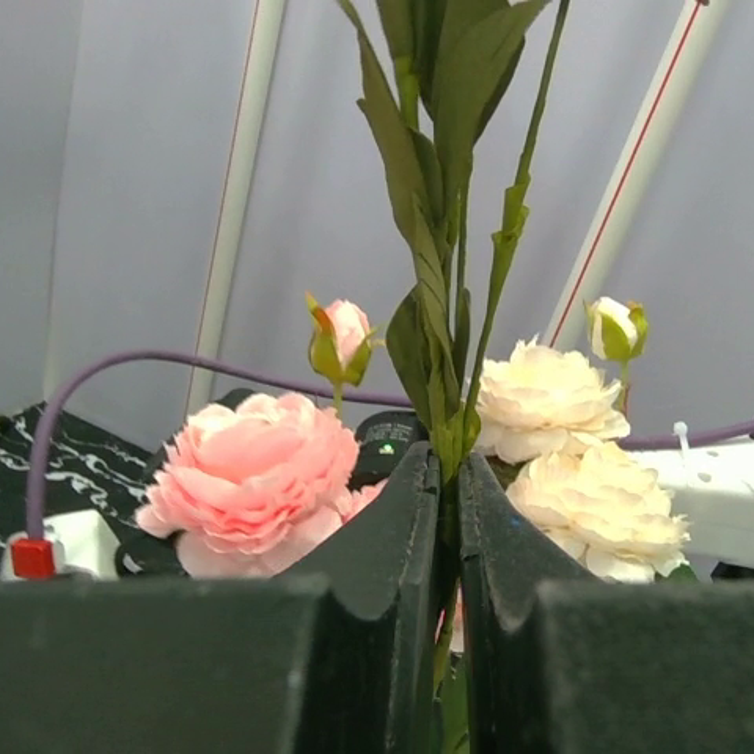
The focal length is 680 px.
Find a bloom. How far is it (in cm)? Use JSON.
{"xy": [547, 396], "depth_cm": 29.8}
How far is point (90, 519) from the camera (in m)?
0.37
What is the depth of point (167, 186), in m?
0.73
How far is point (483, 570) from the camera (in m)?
0.08
